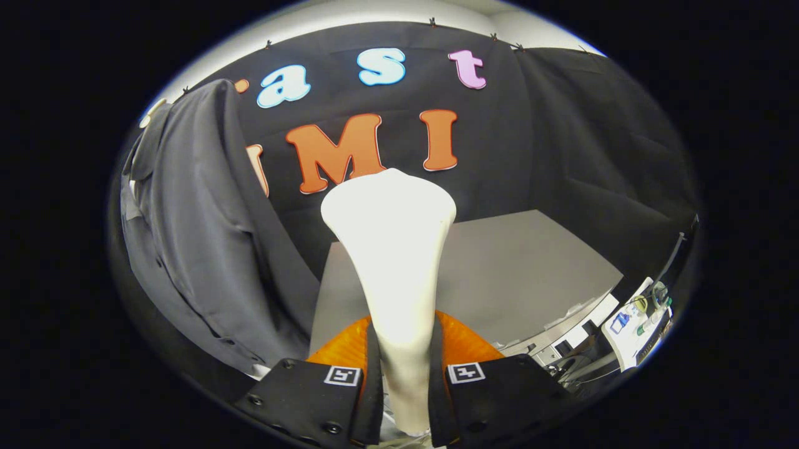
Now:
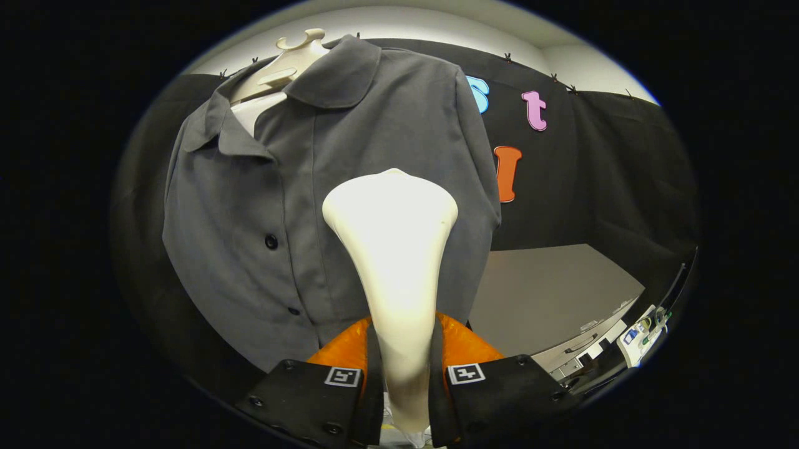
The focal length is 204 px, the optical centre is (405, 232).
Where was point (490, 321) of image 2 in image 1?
[334, 323]
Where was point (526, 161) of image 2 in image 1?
[464, 123]
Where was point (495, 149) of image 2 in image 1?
[421, 115]
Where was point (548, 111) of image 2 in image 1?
[486, 69]
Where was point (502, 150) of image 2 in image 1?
[430, 114]
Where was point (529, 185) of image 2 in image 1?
[474, 147]
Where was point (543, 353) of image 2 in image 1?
hidden
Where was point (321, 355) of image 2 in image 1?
on the gripper
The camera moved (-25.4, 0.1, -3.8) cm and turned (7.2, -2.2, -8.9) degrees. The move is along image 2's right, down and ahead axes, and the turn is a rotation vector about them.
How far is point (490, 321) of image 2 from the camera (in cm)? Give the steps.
Match in image 1: (334, 323)
Lens distortion: too large to triangulate
Depth ≈ 27.8 cm
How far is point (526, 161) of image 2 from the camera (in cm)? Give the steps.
Match in image 1: (464, 123)
Lens distortion: too large to triangulate
Depth ≈ 88.1 cm
